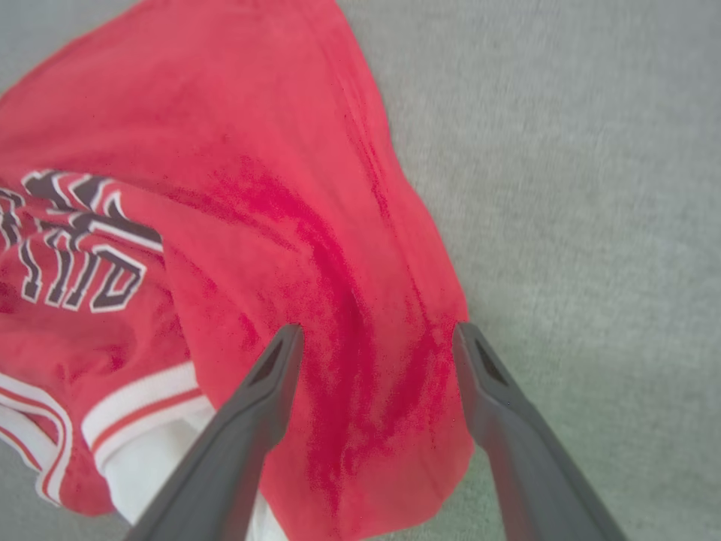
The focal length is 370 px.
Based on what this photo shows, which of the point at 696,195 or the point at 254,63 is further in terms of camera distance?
the point at 254,63

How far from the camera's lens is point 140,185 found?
0.648 ft

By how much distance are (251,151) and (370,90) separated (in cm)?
6.6

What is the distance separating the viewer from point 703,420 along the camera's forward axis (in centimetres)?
12.5

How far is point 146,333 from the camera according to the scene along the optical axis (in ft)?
0.55

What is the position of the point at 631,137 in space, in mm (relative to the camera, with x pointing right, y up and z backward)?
(120, 59, -159)

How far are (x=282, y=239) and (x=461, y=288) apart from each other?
82mm

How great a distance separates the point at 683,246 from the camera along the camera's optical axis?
0.14m

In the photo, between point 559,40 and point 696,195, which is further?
point 559,40

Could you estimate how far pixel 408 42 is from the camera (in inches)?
7.94

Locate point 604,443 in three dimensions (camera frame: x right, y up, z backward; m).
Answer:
(0.088, -0.063, -0.130)

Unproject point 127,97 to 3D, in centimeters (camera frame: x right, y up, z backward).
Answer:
(-13.1, 9.8, -20.9)

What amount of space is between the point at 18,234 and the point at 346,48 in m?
0.21

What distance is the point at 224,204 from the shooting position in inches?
7.25

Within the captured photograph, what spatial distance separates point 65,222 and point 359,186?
0.518 ft

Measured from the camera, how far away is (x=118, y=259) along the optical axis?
187mm

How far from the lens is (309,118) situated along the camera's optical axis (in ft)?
0.60

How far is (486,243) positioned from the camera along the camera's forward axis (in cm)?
15.8

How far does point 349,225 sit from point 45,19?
1.139 feet

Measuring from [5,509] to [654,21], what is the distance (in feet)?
1.41

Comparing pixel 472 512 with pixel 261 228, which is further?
pixel 261 228
